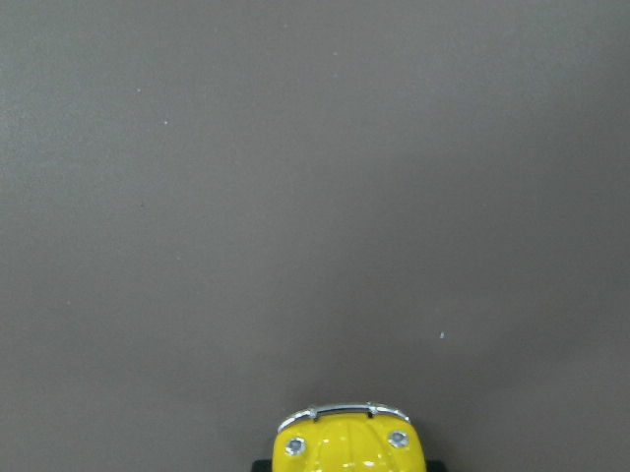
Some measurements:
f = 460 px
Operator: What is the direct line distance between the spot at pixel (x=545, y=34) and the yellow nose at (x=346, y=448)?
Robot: Approximately 18.1cm.
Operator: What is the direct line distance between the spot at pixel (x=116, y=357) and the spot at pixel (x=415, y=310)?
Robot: Approximately 11.4cm.
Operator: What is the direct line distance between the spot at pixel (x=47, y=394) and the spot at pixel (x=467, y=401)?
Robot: Approximately 15.6cm.
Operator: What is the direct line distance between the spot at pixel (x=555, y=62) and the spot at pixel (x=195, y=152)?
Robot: Approximately 15.3cm.
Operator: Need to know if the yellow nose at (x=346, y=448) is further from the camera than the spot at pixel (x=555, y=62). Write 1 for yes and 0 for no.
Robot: 0
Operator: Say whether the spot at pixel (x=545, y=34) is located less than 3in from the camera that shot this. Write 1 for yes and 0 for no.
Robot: 0
